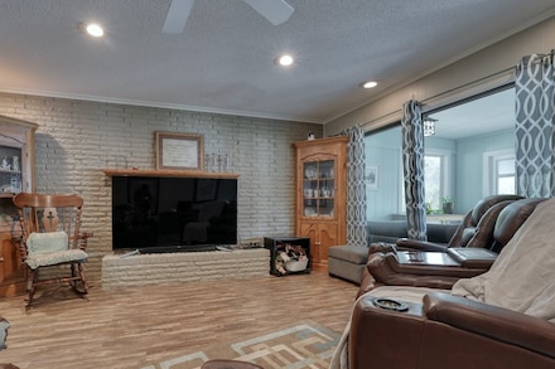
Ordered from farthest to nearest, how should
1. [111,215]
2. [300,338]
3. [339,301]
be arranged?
1. [111,215]
2. [339,301]
3. [300,338]

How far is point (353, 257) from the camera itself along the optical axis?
3.45m

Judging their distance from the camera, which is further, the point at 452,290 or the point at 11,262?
the point at 11,262

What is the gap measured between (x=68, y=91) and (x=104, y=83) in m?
0.56

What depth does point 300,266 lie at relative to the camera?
391 centimetres

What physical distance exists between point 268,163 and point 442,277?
315cm

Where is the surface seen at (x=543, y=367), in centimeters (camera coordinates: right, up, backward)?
(73, -53, -88)

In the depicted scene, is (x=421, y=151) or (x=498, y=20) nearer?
(x=498, y=20)

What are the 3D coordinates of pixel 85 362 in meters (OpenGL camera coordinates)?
(-1.16, -1.07, -1.39)

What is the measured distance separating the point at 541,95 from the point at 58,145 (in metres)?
4.59

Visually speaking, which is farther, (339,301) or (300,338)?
(339,301)

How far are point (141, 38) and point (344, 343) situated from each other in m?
2.59

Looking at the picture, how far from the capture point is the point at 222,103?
3.88m

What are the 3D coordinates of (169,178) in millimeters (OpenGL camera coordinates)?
(-1450, 71, -3465)

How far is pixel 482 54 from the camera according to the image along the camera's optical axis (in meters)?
2.91

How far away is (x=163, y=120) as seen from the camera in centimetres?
372

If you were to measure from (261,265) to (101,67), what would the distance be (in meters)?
2.95

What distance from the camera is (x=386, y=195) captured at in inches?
229

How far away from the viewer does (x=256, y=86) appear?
340 cm

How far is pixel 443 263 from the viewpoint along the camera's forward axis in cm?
164

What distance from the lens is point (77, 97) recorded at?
3.18 m

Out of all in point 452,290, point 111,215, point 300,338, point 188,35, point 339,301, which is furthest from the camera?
point 111,215

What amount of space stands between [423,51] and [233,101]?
6.85 ft
